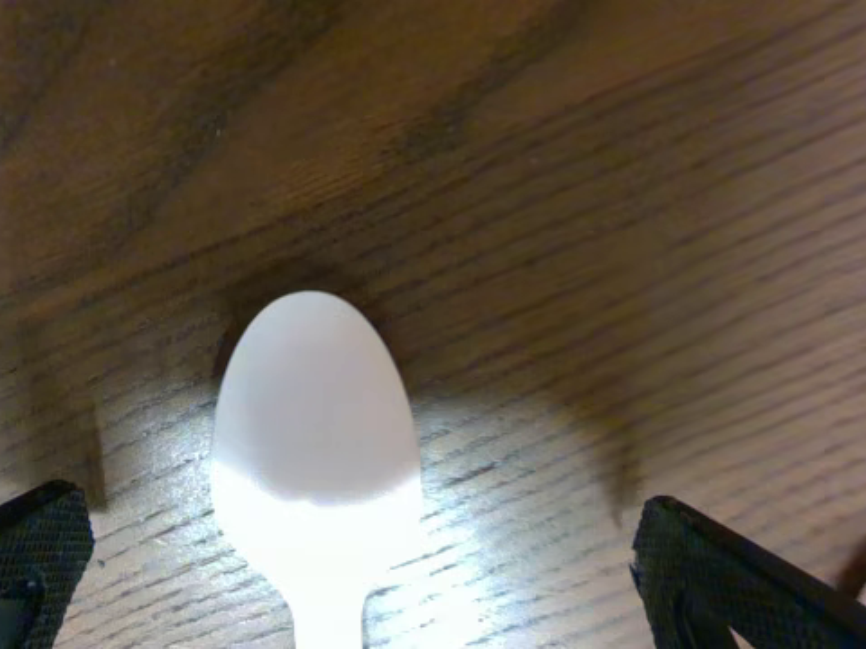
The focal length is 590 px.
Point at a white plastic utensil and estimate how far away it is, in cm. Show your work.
Pixel: (316, 489)
Endpoints: (211, 470), (419, 470)
Size in the image = 419 - 211 = 208 px
Real size: about 3.3 cm
Distance from the camera = focal length * real size / size in the image = 590 * 3.3 / 208 = 9.4 cm
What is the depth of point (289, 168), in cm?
8.5
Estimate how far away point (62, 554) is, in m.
0.091
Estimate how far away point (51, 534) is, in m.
0.087
